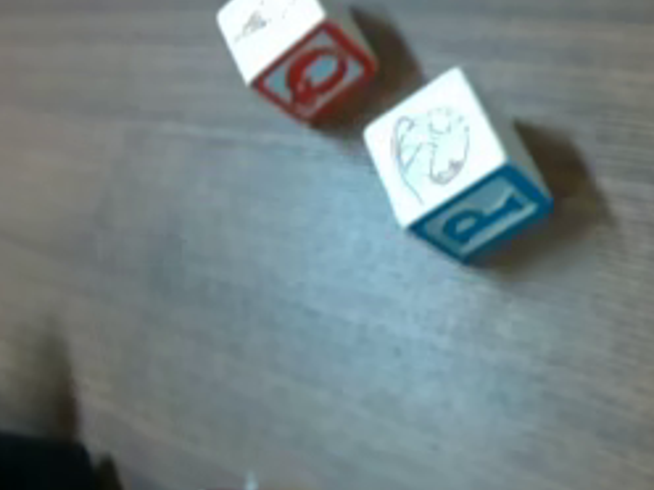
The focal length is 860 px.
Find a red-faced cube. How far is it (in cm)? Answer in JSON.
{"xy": [301, 51], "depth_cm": 23.1}
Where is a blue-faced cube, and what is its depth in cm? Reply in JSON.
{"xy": [454, 162], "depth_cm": 19.2}
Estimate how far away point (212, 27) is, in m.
0.291
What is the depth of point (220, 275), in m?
0.256
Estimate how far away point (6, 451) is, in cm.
23.8
